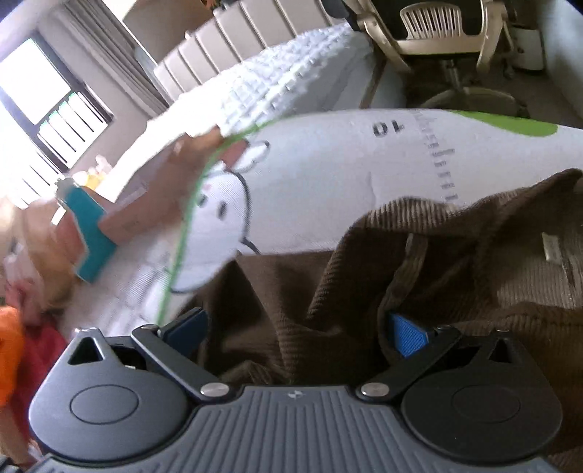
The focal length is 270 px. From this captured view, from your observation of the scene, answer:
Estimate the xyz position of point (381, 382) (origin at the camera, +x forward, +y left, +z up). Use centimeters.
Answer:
(6.1, -2.0, -3.3)

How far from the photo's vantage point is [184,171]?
43.6 centimetres

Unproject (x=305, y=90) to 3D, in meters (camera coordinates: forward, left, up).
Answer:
(0.466, -0.007, 0.324)

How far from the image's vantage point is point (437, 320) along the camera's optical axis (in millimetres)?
118

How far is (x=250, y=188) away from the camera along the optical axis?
0.909 ft

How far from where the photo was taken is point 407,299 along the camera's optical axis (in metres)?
0.123

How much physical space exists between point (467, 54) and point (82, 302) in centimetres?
118.6

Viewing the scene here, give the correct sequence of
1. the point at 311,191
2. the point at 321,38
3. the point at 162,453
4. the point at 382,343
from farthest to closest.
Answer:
the point at 321,38, the point at 311,191, the point at 382,343, the point at 162,453

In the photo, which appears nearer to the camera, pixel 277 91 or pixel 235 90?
pixel 277 91

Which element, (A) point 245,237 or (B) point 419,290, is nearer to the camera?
(B) point 419,290

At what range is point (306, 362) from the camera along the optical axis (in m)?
0.107

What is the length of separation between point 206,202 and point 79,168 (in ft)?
8.281

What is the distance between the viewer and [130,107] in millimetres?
2022

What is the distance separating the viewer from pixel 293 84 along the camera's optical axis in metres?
0.491

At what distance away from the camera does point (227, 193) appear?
0.965 feet

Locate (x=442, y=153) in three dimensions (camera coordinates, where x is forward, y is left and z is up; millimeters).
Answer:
(171, -105, 74)

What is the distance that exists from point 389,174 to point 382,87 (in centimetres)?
73.3

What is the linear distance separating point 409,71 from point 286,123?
625mm

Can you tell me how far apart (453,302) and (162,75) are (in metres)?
2.198

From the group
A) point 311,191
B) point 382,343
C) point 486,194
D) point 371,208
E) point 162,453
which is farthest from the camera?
point 311,191

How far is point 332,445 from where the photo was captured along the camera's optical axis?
41mm

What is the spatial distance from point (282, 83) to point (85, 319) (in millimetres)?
658

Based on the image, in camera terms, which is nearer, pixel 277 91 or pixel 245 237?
pixel 245 237
